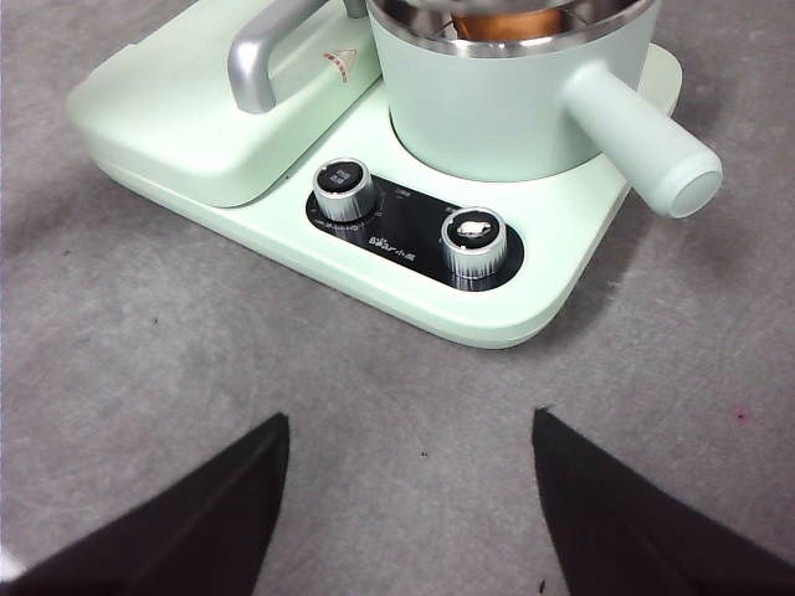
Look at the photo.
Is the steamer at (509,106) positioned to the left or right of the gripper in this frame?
right
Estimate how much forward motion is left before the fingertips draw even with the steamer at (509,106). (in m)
0.190 m
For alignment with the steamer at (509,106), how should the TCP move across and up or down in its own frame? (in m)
0.050 m to the right, 0.059 m up
